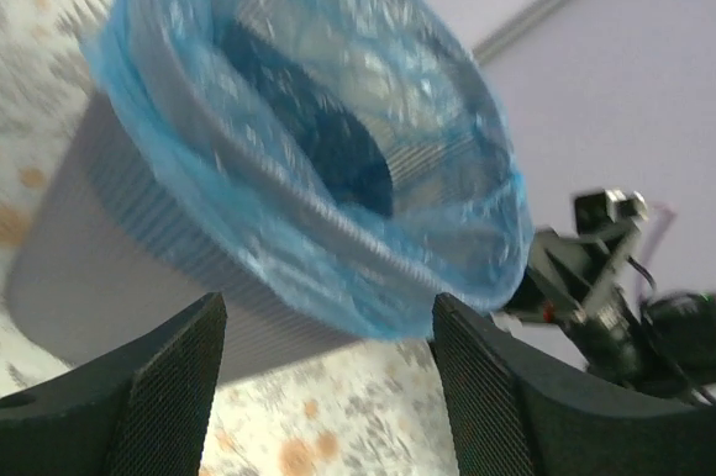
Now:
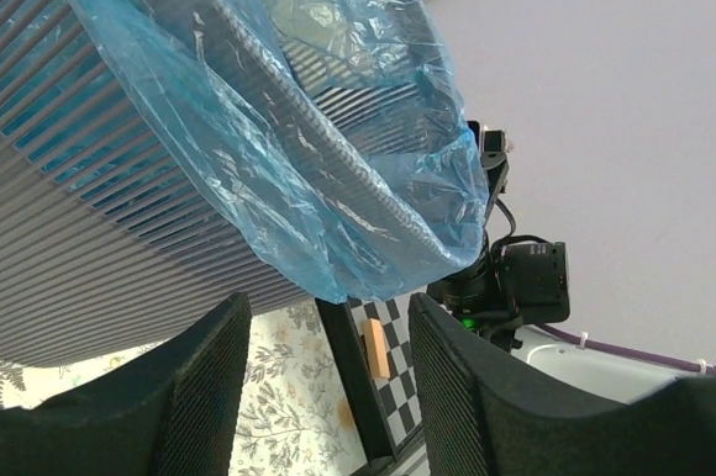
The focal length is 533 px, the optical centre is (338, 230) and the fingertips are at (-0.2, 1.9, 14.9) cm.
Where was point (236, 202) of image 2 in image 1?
[265, 268]
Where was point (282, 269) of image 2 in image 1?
[317, 317]
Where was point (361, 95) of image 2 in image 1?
[427, 151]
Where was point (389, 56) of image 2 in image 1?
[446, 114]
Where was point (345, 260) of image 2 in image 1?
[373, 306]
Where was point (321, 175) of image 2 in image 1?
[328, 243]
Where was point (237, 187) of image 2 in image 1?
[264, 257]
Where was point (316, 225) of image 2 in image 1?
[336, 280]
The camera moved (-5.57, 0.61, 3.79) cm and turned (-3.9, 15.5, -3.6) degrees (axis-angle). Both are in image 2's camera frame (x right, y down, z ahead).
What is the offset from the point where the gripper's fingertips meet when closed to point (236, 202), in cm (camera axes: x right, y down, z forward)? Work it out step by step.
Match in image 1: (265, 268)
Lens distortion: small
Corrected for the turn = (265, 268) rotated by (3.9, -15.5, 3.6) degrees = (108, 223)
Parallax in x = 108 - 236 = -128 px
Pixels from centre = 108 - 338 = -230 px
Depth = (focal length * move right - pixels from centre * move ahead) / parallax = (533 * (-5.57) - (-230) * 3.79) / (-128) = (-2968.81 - (-871.7)) / (-128) = -2097.11 / (-128) = 16.4 cm
Right of the camera = (x - centre x) * depth / focal length = (236 - 338) * 16.4 / 533 = -3.1 cm
Down from the camera = (y - centre y) * depth / focal length = (202 - 230) * 16.4 / 533 = -0.9 cm
Offset = (right, down, depth) - fingertips = (-3.1, -0.9, 16.4) - (-0.2, 1.9, 14.9) = (-2.9, -2.8, 1.5) cm
If I closed now, would that point be between the fingertips? no
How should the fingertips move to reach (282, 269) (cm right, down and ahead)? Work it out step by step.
Match in image 1: (317, 317)
Lens distortion: small
Corrected for the turn = (317, 317) rotated by (3.9, -15.5, 3.6) degrees = (164, 277)
Parallax in x = 164 - 282 = -118 px
Pixels from centre = 164 - 338 = -174 px
Depth = (focal length * move right - pixels from centre * move ahead) / parallax = (533 * (-5.57) - (-174) * 3.79) / (-118) = (-2968.81 - (-659.46)) / (-118) = -2309.35 / (-118) = 19.6 cm
Right of the camera = (x - centre x) * depth / focal length = (282 - 338) * 19.6 / 533 = -2.1 cm
Down from the camera = (y - centre y) * depth / focal length = (269 - 230) * 19.6 / 533 = 1.4 cm
Offset = (right, down, depth) - fingertips = (-2.1, 1.4, 19.6) - (-0.2, 1.9, 14.9) = (-1.9, -0.5, 4.7) cm
If I closed now, would that point be between the fingertips? no
